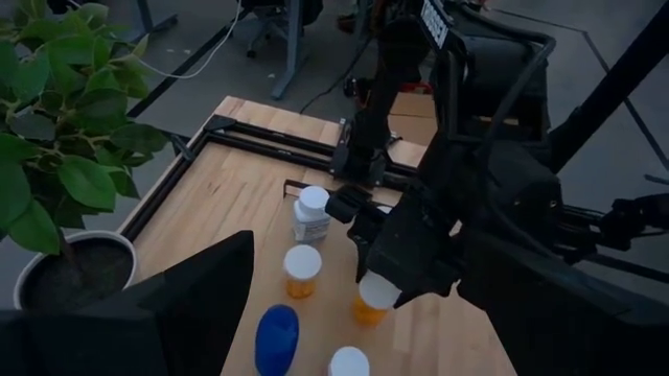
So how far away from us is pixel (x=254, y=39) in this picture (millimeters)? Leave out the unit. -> 2922
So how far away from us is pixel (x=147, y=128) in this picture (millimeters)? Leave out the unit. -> 280
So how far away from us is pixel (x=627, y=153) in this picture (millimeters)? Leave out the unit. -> 2533
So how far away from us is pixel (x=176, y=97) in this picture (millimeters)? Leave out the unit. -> 2372
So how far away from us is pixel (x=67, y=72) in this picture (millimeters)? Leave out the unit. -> 226
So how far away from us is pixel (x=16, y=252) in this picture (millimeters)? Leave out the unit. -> 1293
